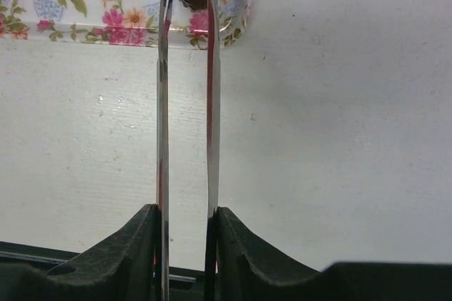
- If I'm looking through this camera, how far away is the flower-patterned tray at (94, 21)?
- 22.8 cm.
- By how much, and which way, is the flower-patterned tray off to the side of the gripper?
- Left by 6.9 cm.
